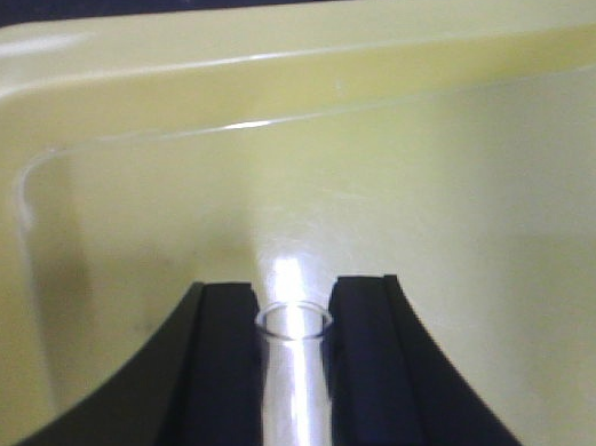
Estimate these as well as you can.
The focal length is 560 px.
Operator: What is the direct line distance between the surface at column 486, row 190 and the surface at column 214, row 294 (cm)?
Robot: 12.7 cm
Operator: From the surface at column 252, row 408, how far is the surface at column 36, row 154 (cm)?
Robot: 9.7 cm
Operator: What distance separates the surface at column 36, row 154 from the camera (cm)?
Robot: 14.5 cm
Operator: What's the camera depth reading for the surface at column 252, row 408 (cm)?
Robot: 8.4 cm
